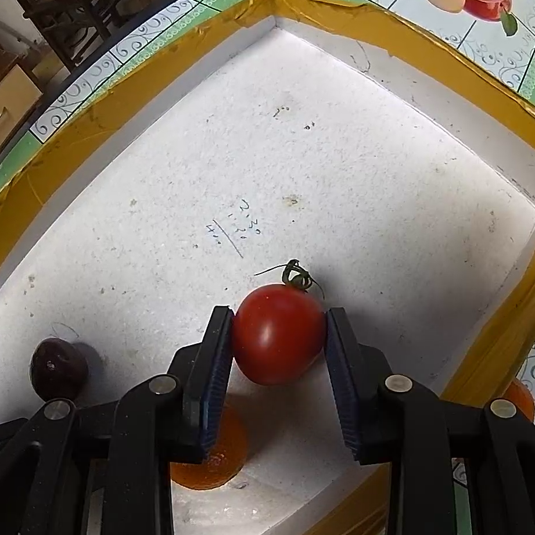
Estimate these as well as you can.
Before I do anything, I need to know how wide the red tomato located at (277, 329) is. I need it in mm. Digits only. 29
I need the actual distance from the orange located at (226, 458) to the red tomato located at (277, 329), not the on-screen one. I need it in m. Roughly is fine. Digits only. 0.05
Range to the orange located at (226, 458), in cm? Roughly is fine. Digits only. 10
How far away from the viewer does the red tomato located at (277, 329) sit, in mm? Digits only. 104
